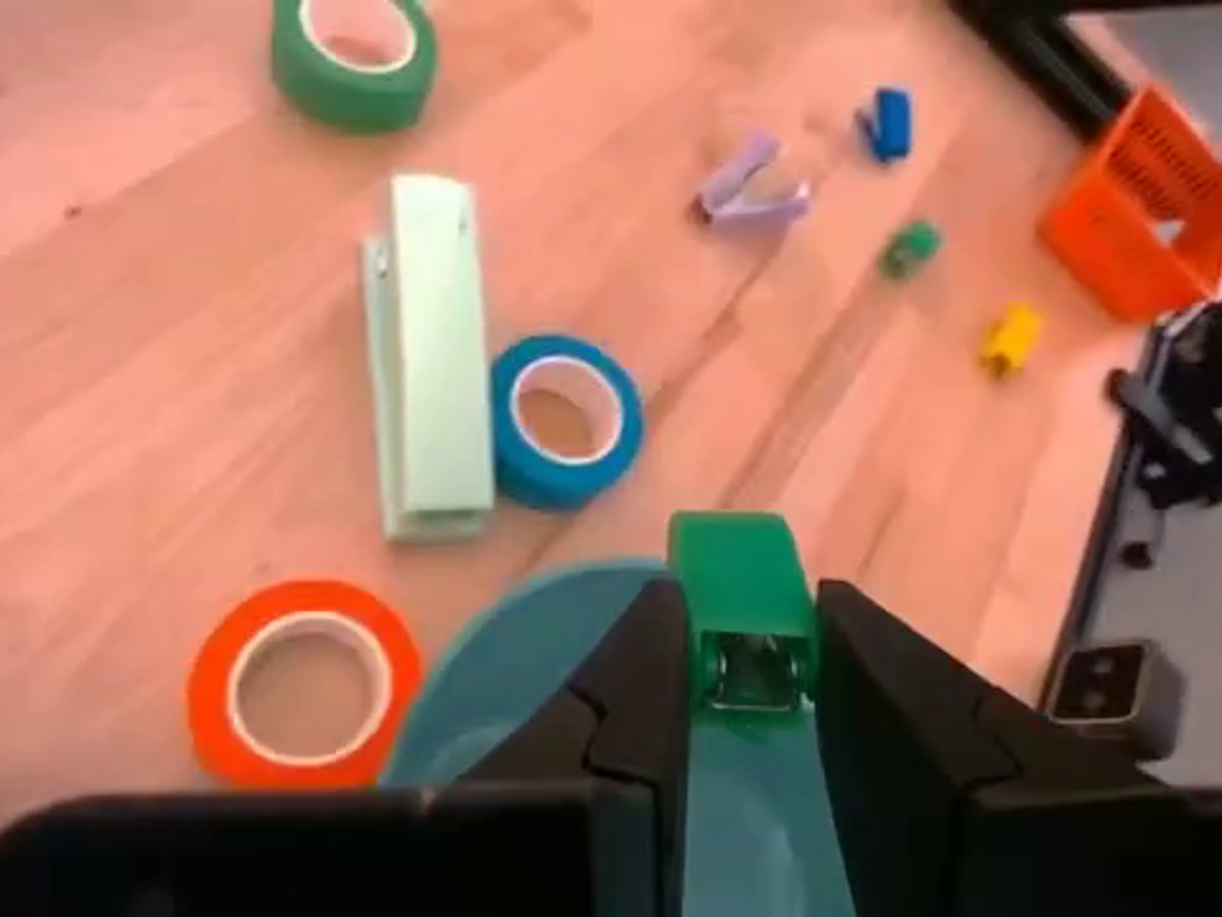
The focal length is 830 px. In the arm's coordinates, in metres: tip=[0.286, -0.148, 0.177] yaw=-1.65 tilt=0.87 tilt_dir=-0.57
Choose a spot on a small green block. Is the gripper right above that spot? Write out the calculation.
Small green block: at (739, 599)
Spot straight below the gripper: (744, 611)
Gap right in the picture ≈ -0.003 m
Gap up in the picture ≈ 0.000 m
Picture right, in the arm's axes = (cos(yaw), sin(yaw)) = (cos(-1.65), sin(-1.65)) = (-0.079, -0.997)
Picture up, in the arm's axes = (-sin(yaw), cos(yaw)) = (0.997, -0.079)
Move = gap right × picture right + gap up × picture up = -0.003 × (-0.079, -0.997) + 0.000 × (0.997, -0.079) = (0.000, 0.003) m
Goal = tip + move = (0.286, -0.148) + (0.000, 0.003) = (0.286, -0.145) m
Length of the move = √(0.000² + 0.003²) = 0.003 m
Lined up (within 0.02 m)? 0.003 < 0.02, so yes
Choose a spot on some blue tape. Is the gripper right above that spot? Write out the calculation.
Blue tape: at (563, 421)
Spot straight below the gripper: (744, 611)
Gap right in the picture ≈ 0.044 m (measured parallel to the ground, though from here the point appears left of the landing spot)
Gap up in the picture ≈ 0.115 m
Picture right, in the arm's axes = (cos(yaw), sin(yaw)) = (cos(-1.65), sin(-1.65)) = (-0.079, -0.997)
Picture up, in the arm's axes = (-sin(yaw), cos(yaw)) = (0.997, -0.079)
Move = gap right × picture right + gap up × picture up = 0.044 × (-0.079, -0.997) + 0.115 × (0.997, -0.079) = (0.111, -0.053) m
Goal = tip + move = (0.286, -0.148) + (0.111, -0.053) = (0.397, -0.201) m
Length of the move = √(0.111² + (-0.053)²) = 0.123 m
Lined up (within 0.02 m)? 0.123 ≥ 0.02, so no
